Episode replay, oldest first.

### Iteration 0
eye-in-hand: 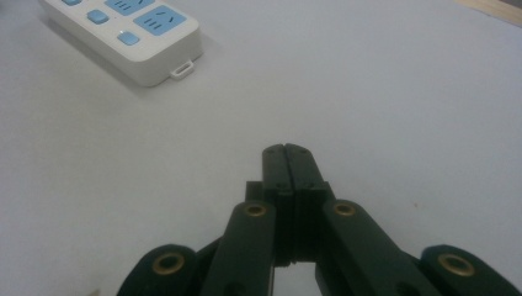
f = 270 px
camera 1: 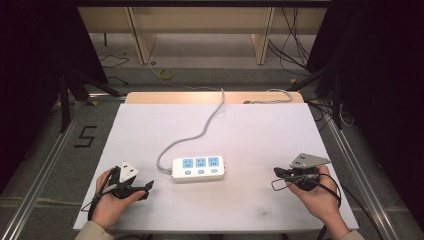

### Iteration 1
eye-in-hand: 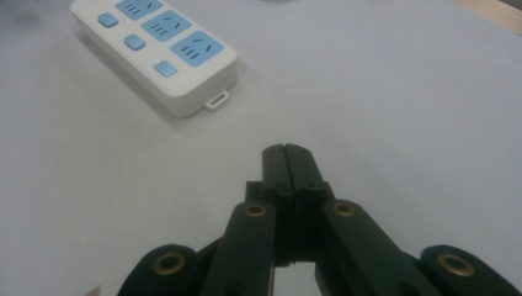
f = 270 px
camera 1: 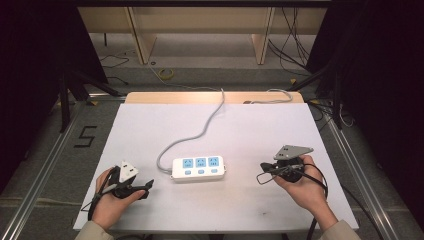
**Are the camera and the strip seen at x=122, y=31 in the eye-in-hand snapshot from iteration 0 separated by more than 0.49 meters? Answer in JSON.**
{"value": false}

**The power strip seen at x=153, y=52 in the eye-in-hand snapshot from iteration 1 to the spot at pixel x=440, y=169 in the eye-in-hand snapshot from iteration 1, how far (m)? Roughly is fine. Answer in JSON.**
{"value_m": 0.25}

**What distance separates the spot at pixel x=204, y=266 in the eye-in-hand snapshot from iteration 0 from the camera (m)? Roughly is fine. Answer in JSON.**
{"value_m": 0.06}

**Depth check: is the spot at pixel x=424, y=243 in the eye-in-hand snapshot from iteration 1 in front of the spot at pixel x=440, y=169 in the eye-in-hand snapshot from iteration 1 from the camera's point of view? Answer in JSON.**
{"value": true}

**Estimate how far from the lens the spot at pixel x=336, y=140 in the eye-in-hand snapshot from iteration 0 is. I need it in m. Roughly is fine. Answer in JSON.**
{"value_m": 0.21}

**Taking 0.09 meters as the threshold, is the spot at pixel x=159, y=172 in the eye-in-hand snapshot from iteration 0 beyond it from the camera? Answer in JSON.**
{"value": true}

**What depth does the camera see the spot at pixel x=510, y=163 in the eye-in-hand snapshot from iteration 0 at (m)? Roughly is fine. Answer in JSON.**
{"value_m": 0.20}

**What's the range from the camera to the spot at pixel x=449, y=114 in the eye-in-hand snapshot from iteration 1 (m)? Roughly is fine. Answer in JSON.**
{"value_m": 0.24}

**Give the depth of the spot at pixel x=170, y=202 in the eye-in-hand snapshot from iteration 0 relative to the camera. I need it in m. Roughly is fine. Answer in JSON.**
{"value_m": 0.17}

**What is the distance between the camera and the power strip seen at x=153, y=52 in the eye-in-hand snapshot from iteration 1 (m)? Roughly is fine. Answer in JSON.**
{"value_m": 0.22}

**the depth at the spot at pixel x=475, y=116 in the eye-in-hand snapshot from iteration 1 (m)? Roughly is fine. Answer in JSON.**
{"value_m": 0.24}

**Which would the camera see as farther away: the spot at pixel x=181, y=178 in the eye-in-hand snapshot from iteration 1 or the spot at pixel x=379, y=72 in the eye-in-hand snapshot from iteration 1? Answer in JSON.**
{"value": "spot at pixel x=379, y=72 in the eye-in-hand snapshot from iteration 1"}

